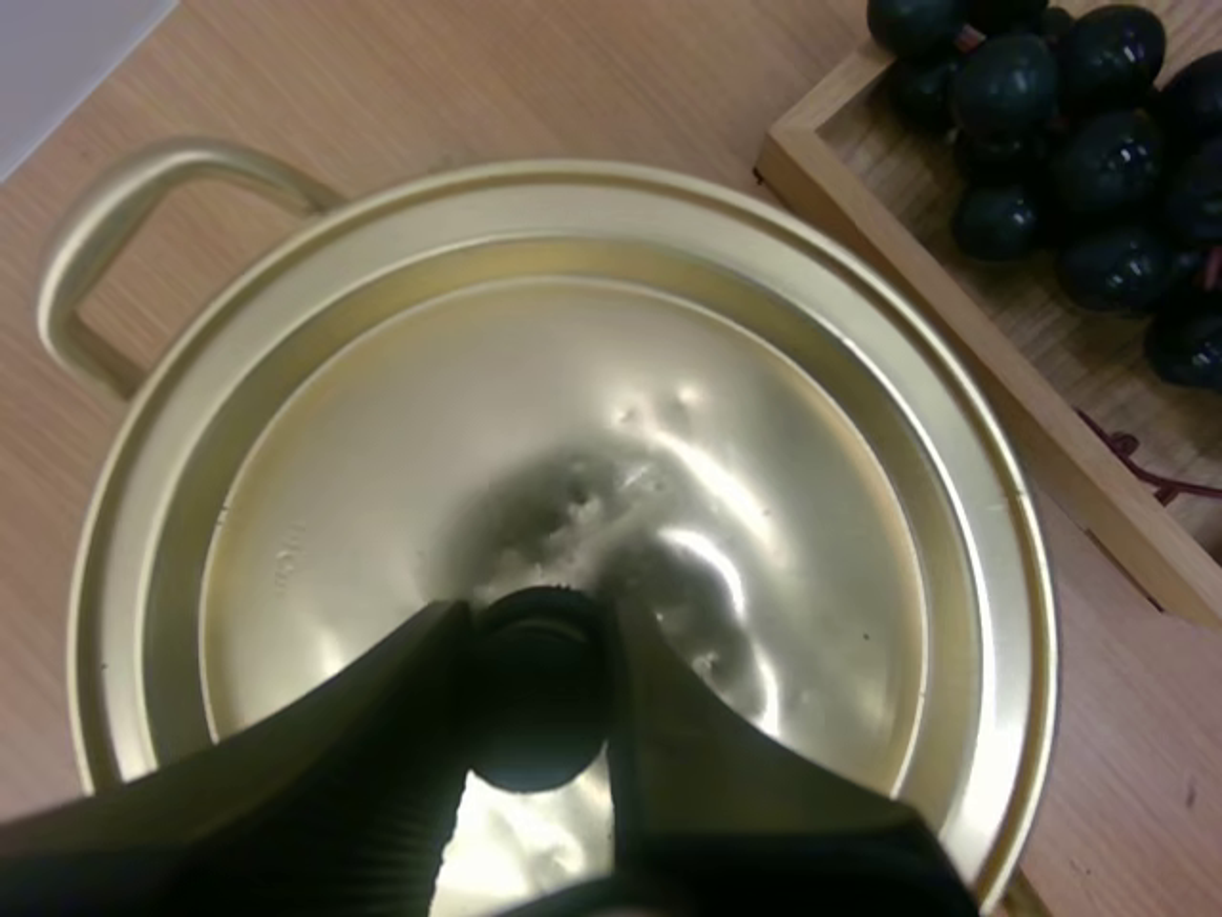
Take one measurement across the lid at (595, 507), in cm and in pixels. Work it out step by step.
True size ≈ 17.0 cm
Opposite edges: (118, 444), (1045, 567)
Size in the image = √((1045 − 118)² + (567 − 444)²) = 935 px
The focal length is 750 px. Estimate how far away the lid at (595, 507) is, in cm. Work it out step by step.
Depth = focal length × true size / size in the image = 750 × 17.0 / 935 = 13.6 cm
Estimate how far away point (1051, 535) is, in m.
0.197
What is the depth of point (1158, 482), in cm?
18.5
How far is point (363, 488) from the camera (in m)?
0.148
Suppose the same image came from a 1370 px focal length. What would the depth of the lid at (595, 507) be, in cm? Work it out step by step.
Depth = focal length × true size / size in the image = 1370 × 17.0 / 935 = 24.9 cm
